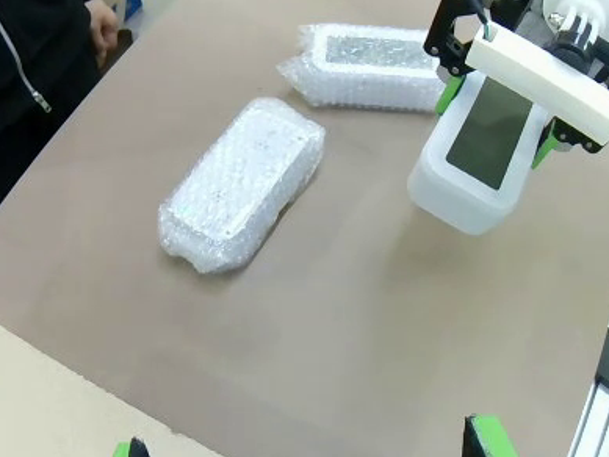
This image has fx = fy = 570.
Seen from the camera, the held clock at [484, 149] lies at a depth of 36.5 centimeters.
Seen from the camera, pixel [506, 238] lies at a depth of 51.7 centimeters.
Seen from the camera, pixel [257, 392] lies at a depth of 45.0 centimeters.
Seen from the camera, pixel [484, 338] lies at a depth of 47.0 centimeters.
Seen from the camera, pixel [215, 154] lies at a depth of 49.9 centimeters.
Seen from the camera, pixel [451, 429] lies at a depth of 43.4 centimeters.
